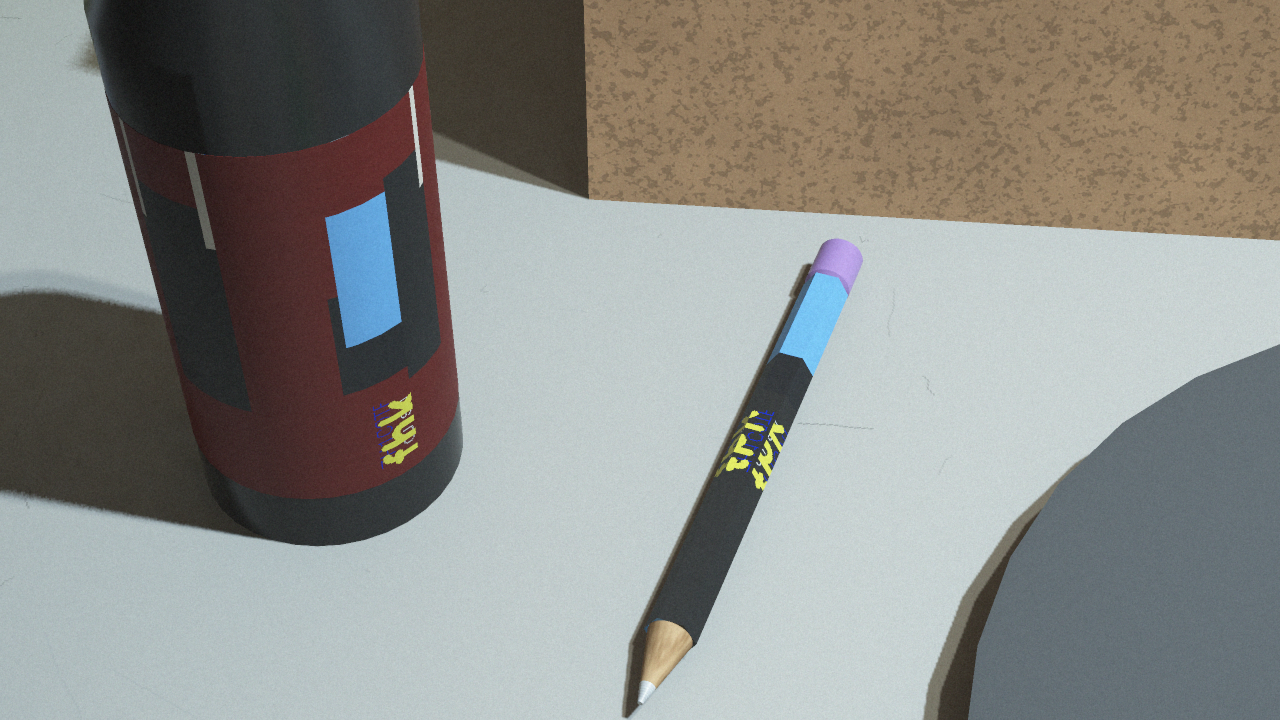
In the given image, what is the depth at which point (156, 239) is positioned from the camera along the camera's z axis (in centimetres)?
32.1

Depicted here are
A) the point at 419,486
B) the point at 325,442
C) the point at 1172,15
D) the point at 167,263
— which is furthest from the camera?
the point at 1172,15

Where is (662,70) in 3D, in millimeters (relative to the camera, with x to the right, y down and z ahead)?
(5, -69, 420)

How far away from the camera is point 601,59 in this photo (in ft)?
1.375

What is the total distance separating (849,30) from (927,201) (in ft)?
0.178

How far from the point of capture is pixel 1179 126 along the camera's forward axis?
41.7 cm

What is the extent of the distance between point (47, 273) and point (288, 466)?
0.116 metres

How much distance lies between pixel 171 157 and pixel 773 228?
18.1 centimetres

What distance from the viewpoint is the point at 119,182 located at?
454 mm

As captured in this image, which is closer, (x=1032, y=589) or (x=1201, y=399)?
(x=1032, y=589)

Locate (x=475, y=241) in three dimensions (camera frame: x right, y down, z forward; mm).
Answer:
(-41, -29, 438)

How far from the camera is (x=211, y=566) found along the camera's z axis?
364 millimetres

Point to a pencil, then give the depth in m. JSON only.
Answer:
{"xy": [746, 465], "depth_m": 0.370}

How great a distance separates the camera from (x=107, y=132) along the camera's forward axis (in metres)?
0.470

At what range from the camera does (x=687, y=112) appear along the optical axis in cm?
42.8

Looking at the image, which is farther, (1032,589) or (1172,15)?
(1172,15)

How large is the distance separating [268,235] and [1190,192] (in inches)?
9.24

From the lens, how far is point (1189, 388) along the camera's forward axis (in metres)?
0.379
